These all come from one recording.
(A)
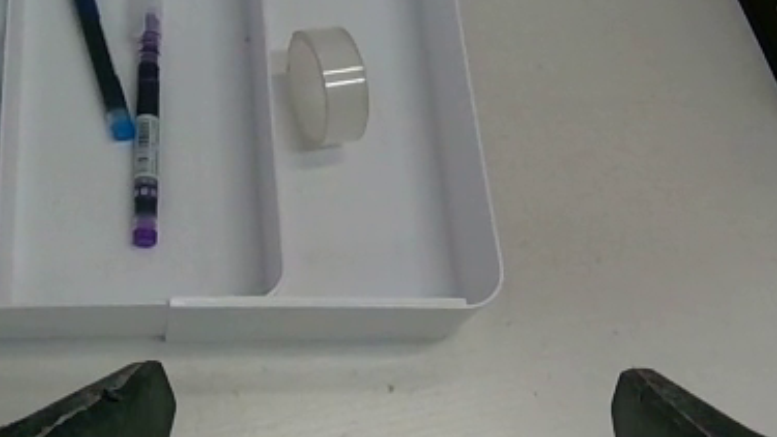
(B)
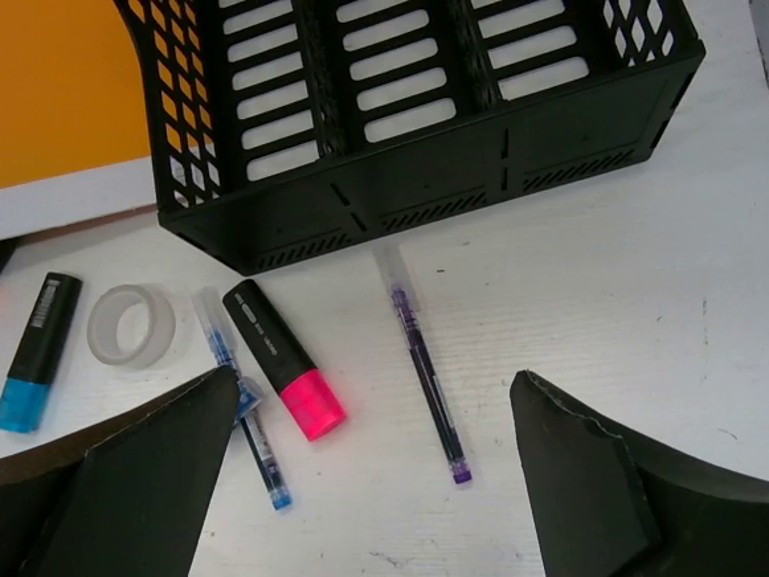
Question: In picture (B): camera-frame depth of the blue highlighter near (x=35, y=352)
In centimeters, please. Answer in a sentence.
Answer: The blue highlighter near (x=35, y=352) sits about 32.9 cm away.

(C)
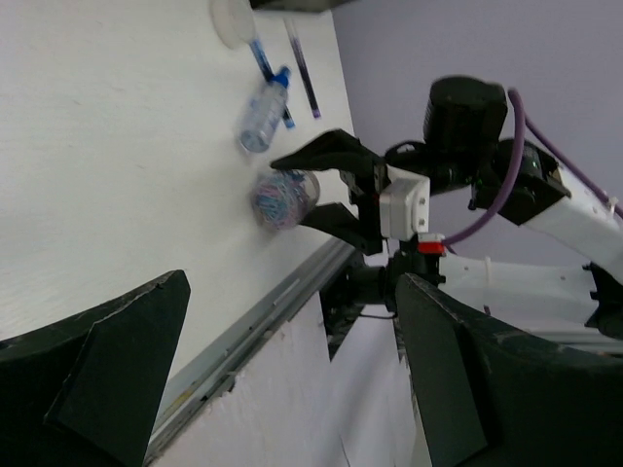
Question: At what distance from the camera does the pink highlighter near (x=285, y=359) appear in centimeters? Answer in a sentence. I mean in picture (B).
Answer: It's about 29.4 cm away.

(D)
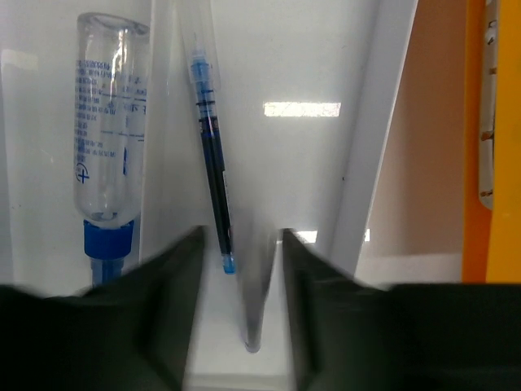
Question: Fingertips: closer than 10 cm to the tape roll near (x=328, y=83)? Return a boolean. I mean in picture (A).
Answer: false

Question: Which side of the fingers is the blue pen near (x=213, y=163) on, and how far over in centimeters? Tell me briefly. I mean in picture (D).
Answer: Maybe 1.5 cm to the left.

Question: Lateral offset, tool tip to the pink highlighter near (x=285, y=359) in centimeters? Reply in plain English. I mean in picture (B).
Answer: Roughly 5.6 cm to the left for the pink highlighter near (x=285, y=359).

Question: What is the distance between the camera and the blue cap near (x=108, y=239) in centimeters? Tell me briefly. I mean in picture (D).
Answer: 15.0 cm from the camera.

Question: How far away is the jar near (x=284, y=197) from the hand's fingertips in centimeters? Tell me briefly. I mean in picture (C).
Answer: 24.6 cm from the fingertips.

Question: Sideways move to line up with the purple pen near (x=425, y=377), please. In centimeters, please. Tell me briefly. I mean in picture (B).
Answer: Something like 2.2 cm to the right.

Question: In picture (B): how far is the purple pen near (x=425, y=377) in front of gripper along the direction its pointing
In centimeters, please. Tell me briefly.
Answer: About 7.6 cm, forward only.

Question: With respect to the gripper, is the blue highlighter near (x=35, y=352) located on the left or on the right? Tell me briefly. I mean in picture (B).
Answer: Going by the photo, left.

